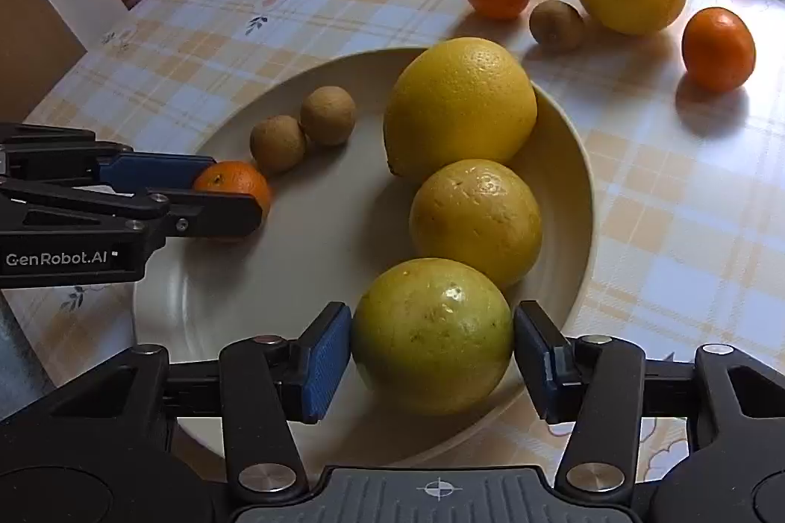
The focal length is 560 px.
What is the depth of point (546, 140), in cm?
21.4
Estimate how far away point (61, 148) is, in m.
0.201
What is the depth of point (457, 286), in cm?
13.5
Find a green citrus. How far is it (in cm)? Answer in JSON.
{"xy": [433, 334], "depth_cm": 12.7}
